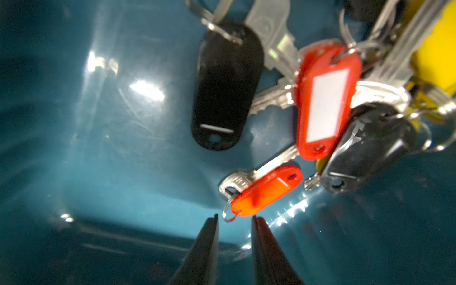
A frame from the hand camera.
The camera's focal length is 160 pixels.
Input: With axes x right, y up, z backward, give the vector in metres that goes from the camera to the black tag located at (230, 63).
Output: (0.000, 0.023, -0.054)
Input: position of the white label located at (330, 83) wrt camera, x right, y up, z backward, units metres?
Output: (0.036, 0.019, -0.058)
